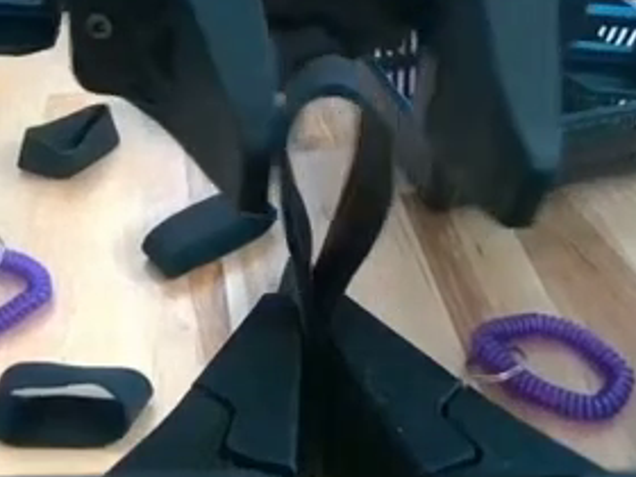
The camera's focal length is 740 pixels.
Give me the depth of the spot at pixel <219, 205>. 32.6 cm
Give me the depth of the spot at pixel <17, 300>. 29.0 cm
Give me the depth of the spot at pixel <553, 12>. 11.2 cm
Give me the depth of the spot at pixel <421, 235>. 33.8 cm
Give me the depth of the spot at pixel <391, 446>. 6.9 cm
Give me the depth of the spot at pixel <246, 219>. 32.4 cm
